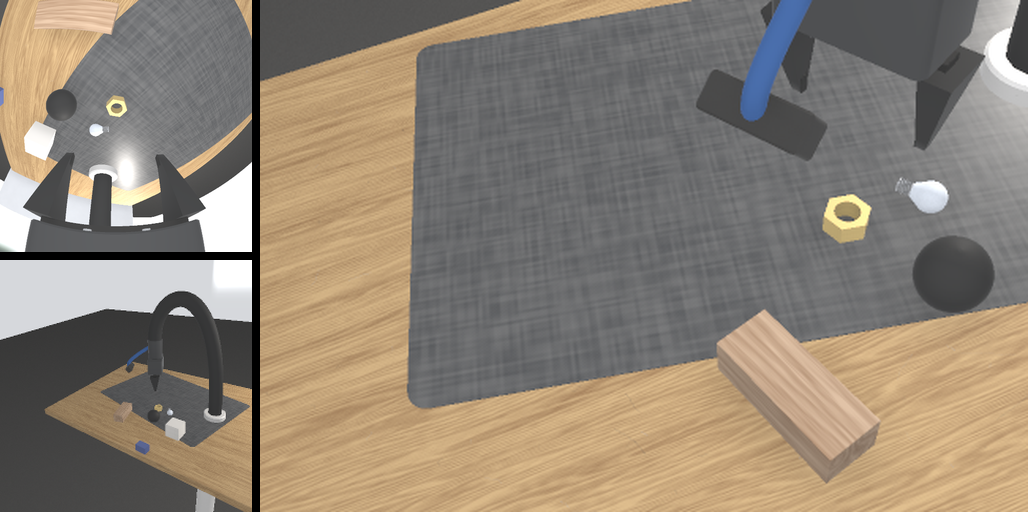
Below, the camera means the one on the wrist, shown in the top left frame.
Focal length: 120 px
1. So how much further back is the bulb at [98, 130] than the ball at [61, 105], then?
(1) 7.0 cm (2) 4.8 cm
1
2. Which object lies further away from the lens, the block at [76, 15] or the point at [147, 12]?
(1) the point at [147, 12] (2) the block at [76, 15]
1
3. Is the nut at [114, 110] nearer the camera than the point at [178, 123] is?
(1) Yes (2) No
1
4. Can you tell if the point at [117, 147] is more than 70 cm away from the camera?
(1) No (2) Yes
1
